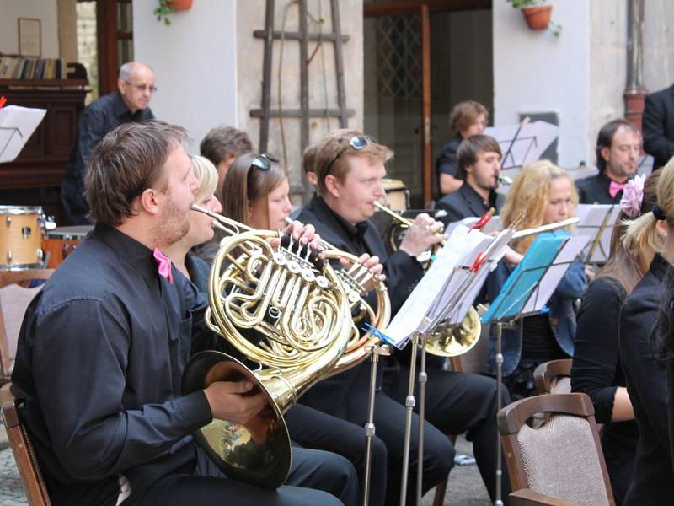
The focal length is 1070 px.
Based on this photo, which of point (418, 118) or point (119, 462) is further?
point (418, 118)

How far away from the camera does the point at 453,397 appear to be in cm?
408

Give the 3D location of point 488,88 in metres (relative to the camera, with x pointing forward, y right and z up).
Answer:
(12.49, 1.76, 1.91)

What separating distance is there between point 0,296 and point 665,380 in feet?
8.79

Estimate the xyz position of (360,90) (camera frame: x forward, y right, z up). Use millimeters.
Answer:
(7520, 163, 1138)

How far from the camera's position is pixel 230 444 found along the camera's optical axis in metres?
2.61

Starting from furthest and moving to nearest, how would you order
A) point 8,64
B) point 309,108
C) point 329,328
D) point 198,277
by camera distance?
point 8,64 > point 309,108 > point 198,277 > point 329,328

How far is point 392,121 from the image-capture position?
11.8 metres

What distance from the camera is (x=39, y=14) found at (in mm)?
10219

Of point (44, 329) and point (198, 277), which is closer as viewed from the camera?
point (44, 329)

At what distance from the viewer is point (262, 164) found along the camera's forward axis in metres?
3.89

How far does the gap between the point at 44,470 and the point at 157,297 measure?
48 centimetres

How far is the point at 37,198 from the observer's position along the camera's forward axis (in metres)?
9.24

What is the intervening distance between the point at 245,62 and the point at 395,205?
1393 mm

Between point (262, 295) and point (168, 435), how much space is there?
1.70ft

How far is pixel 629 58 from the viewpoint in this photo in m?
8.48

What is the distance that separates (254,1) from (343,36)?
691 mm

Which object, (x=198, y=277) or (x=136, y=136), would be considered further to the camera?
(x=198, y=277)

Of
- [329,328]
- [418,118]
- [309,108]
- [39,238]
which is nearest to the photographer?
[329,328]

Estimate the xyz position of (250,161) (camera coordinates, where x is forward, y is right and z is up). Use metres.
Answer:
(3.94, -0.32, 0.34)

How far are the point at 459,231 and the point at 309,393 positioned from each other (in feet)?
3.33

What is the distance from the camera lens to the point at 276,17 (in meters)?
7.11

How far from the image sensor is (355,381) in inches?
150
